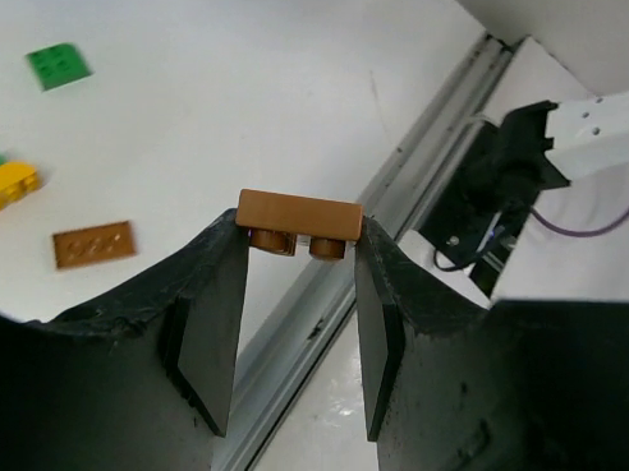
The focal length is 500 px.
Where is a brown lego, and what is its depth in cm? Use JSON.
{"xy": [109, 241], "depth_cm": 43.8}
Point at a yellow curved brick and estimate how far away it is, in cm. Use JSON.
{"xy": [4, 184], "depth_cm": 40.1}
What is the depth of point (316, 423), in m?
0.452
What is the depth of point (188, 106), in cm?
51.8
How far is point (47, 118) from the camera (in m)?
0.461
